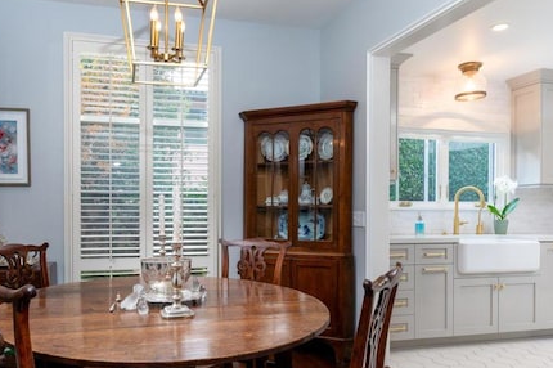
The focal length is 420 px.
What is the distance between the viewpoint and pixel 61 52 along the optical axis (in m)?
3.17

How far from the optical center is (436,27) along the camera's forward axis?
105 inches

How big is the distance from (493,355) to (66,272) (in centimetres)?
345

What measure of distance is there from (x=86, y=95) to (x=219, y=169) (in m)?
1.22

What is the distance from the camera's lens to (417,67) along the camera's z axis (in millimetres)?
4330

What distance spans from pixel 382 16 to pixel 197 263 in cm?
233

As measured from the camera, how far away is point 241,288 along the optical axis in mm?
2123

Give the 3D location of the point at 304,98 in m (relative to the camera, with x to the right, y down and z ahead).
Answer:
(0.24, -0.78, 3.92)

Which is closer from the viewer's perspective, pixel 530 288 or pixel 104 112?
pixel 104 112

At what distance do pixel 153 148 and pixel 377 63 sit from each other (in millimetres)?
1828

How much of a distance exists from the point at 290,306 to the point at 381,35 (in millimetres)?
2093

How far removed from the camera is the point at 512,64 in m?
4.43

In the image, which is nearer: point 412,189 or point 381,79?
point 381,79

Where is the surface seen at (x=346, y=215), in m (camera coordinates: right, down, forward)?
(0.51, 0.24, 3.24)

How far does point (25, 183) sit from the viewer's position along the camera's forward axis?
3.01 m

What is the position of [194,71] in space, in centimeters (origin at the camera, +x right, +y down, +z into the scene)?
(-71, -96, 359)

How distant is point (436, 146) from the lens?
4.62 metres

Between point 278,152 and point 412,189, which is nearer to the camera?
point 278,152

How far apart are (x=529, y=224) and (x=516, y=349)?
1672mm

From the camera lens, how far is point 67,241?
3110 millimetres

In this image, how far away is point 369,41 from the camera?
317cm
